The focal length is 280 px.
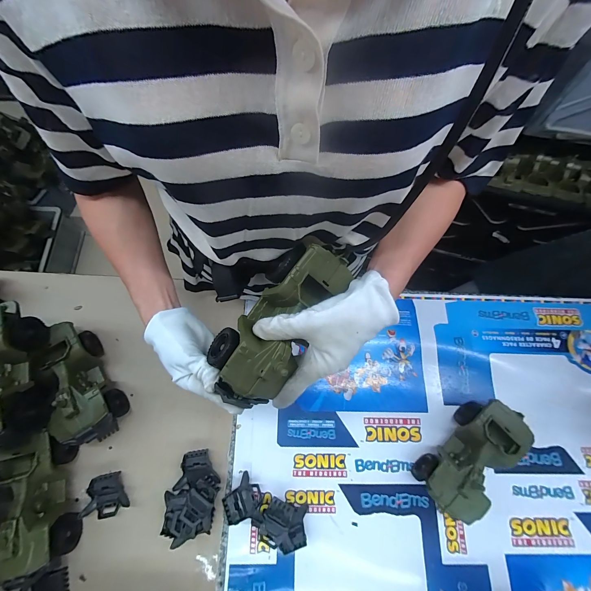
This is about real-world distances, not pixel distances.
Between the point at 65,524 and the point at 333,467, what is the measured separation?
0.384m

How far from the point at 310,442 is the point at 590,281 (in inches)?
27.63

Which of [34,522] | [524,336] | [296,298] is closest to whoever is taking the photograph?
[296,298]

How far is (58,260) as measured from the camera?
3.747 ft

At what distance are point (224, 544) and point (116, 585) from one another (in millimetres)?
155

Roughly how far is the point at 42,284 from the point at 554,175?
1194mm

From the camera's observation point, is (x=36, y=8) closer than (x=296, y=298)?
Yes

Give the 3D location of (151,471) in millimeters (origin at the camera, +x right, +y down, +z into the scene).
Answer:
(-224, 273, 436)

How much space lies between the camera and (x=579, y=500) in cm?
44.9

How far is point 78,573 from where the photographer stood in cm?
39.5

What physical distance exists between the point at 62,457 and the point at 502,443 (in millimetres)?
652

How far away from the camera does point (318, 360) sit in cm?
28.1

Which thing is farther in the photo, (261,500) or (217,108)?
(261,500)

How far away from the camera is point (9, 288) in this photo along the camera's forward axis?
0.515m

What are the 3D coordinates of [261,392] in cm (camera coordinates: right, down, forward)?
(-3.6, 10.5, 30.3)

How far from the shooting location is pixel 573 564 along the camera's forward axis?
424 mm

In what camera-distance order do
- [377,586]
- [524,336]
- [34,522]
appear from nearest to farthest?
[34,522] < [377,586] < [524,336]

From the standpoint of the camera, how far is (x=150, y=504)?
0.425 m

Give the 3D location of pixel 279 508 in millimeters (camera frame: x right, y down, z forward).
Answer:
(-23, 315, 414)

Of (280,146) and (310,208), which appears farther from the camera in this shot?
(310,208)

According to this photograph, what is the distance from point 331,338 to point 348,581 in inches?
15.94

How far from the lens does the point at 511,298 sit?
553 mm

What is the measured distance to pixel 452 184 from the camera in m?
0.314
